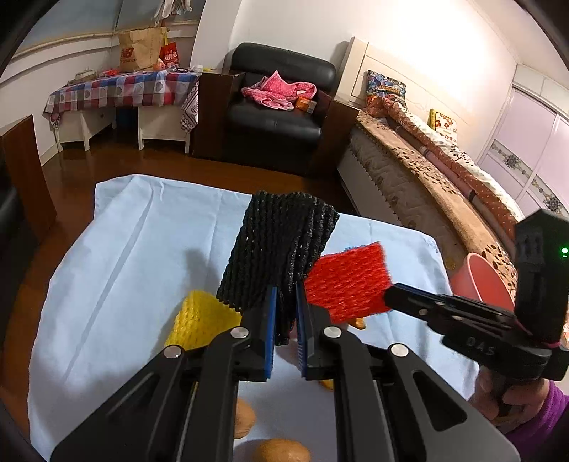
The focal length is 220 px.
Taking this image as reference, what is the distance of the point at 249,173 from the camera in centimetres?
124.0

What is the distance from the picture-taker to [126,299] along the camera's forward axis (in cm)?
15.0

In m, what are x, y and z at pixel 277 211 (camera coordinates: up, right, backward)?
(0.015, -0.005, -0.140)

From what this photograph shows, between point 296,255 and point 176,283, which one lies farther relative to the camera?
point 176,283

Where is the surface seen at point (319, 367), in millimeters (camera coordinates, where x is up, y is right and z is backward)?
(-45, 11, -64)

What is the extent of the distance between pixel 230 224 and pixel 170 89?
3.843 feet

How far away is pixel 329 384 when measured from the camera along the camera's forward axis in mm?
151

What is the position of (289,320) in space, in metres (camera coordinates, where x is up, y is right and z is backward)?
(-0.047, 0.002, -0.115)

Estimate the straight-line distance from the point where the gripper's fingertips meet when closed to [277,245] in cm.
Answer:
2.9

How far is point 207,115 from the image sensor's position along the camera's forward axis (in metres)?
1.02

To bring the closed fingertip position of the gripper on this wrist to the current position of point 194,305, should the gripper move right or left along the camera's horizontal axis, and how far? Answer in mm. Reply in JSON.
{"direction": "left", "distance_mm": 72}

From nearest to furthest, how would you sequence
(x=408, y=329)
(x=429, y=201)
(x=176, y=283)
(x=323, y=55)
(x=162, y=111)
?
(x=176, y=283), (x=408, y=329), (x=429, y=201), (x=162, y=111), (x=323, y=55)

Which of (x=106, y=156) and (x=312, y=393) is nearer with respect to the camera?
(x=312, y=393)

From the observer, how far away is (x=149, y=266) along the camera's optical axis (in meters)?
0.18

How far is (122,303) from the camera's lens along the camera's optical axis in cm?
14.5

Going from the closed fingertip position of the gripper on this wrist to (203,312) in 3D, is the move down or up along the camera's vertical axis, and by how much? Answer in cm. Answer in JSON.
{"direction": "down", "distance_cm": 2.5}

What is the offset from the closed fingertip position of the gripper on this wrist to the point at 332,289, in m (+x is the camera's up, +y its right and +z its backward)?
(-0.009, 0.038, -0.041)

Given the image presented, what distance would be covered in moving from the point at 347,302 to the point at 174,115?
4.428 ft

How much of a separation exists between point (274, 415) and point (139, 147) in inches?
61.97

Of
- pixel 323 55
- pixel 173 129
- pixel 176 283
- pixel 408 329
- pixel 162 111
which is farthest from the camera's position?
pixel 323 55

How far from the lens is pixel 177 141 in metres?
1.31

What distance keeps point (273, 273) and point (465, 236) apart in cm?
62.4

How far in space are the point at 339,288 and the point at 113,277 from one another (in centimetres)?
20.6

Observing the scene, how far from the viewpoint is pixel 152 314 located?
0.15m

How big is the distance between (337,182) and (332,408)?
1383mm

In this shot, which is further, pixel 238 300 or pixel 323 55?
pixel 323 55

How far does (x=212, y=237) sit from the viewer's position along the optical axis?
225 millimetres
